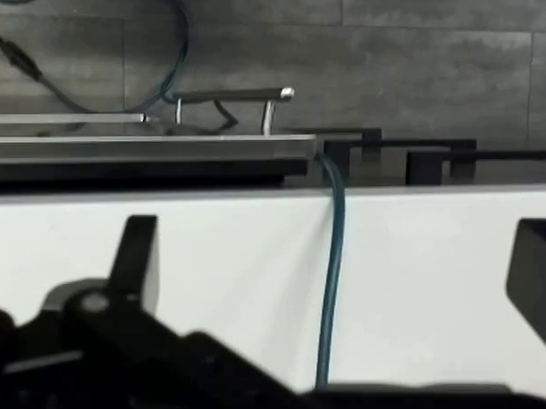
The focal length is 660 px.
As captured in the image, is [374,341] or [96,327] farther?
[374,341]

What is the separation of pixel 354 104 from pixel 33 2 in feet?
2.323

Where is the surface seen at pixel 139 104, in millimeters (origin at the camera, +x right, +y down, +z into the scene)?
(-277, -209, 1335)

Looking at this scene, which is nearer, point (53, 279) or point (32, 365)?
point (32, 365)

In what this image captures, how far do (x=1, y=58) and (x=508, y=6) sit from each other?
1116mm

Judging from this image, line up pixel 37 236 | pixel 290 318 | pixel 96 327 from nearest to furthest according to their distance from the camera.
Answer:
pixel 96 327, pixel 37 236, pixel 290 318

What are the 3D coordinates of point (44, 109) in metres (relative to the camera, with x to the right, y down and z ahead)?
(-0.468, -0.194, 1.295)

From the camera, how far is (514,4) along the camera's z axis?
1.523 metres

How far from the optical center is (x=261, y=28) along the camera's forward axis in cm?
137.6

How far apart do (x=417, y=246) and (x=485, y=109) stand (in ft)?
3.638

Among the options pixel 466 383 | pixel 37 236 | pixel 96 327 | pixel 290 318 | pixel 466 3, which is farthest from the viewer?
pixel 466 3

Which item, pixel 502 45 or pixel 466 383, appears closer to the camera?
pixel 466 383

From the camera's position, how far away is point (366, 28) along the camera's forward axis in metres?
1.437

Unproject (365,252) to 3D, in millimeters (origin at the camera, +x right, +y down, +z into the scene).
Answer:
(70, 36, 516)

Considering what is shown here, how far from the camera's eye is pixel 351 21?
1425 mm

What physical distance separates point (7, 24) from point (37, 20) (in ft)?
0.191

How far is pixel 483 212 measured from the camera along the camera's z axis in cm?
54.1

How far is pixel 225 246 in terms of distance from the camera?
1.574ft

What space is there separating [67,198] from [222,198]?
11.2 centimetres

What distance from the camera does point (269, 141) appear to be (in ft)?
1.793

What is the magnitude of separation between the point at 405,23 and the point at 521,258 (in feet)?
4.516

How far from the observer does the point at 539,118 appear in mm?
1584

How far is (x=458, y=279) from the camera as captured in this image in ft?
1.784
